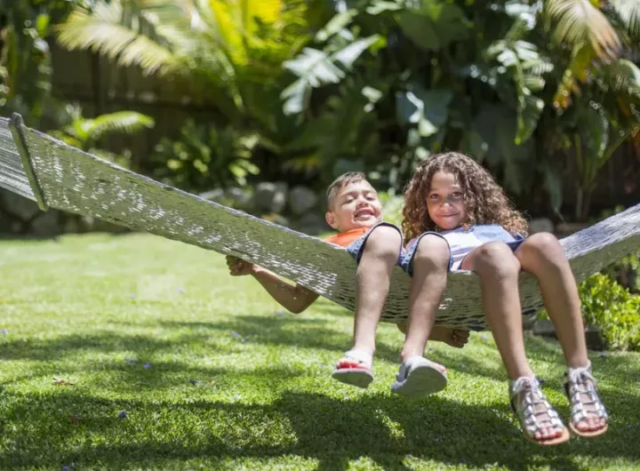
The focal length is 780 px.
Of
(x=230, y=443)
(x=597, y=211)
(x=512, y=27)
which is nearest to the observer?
(x=230, y=443)

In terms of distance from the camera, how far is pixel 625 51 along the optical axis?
24.6ft

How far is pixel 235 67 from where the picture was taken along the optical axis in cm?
945

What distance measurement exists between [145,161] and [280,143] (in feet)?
6.46

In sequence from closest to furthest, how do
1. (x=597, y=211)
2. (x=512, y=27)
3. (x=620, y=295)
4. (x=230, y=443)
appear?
(x=230, y=443), (x=620, y=295), (x=512, y=27), (x=597, y=211)

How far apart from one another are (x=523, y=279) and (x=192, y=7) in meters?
8.28

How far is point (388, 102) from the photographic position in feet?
28.4

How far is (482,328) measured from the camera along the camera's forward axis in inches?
88.0

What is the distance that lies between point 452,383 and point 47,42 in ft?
28.1

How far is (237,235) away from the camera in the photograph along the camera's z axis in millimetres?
2178

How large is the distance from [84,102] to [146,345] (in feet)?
24.6

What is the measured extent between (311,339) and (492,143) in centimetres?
445

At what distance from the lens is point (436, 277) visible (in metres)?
2.04

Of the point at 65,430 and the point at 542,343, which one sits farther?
the point at 542,343

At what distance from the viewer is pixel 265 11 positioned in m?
9.16

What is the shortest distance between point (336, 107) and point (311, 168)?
2237 mm

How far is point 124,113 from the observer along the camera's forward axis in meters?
9.33

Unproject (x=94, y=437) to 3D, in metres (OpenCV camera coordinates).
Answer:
(-0.64, 0.58, 2.23)

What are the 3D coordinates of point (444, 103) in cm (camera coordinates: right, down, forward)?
(118, -124, 736)

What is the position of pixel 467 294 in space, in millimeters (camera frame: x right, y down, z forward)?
(394, 158, 2090)

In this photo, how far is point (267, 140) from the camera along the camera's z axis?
9.96m
